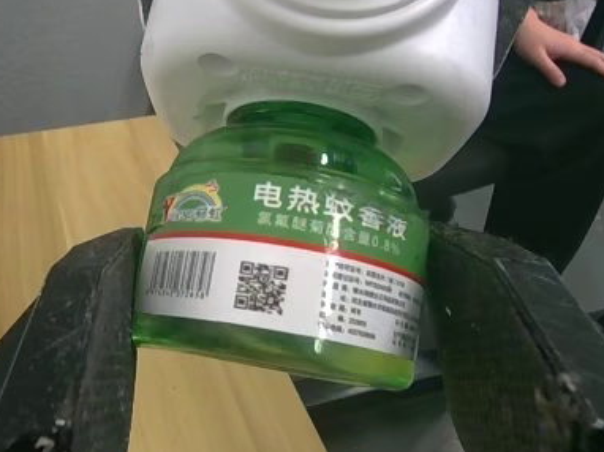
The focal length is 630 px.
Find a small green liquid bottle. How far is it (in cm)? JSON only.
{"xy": [285, 252], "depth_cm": 8.1}
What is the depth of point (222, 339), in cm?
8.0
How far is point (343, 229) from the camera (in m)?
0.083
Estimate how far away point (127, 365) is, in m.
0.083
